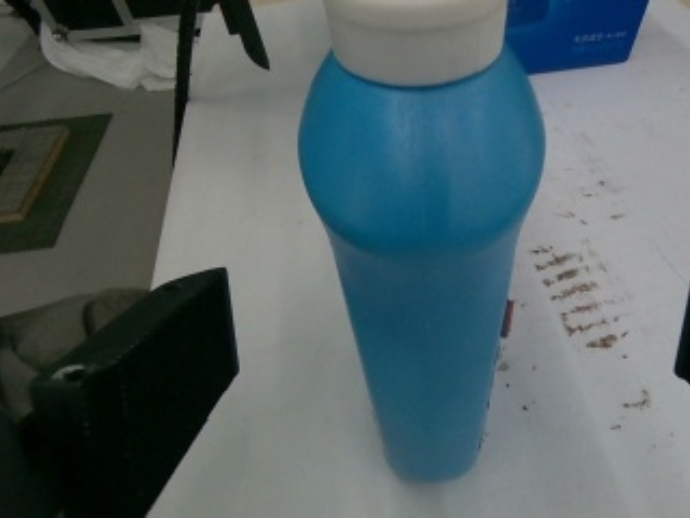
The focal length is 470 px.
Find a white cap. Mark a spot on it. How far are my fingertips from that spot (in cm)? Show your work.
Where the fingertips would meet: at (448, 285), depth: about 11.2 cm
White cap: at (406, 42), depth: about 7.5 cm
Forward = object depth - fingertip depth = 7.5 - 11.2 = -3.7 cm
Right of the fingertips: about -1.0 cm
Down from the fingertips: about -4.1 cm
Distance = sqrt(forward^2 + right^2 + down^2) = sqrt((-3.7)^2 + (-1.0)^2 + (-4.1)^2) = 5.6 cm
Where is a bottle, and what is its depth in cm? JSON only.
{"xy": [423, 134], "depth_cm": 8.1}
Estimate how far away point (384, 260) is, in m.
0.091
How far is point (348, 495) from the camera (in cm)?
20.0
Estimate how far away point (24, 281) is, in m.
1.162
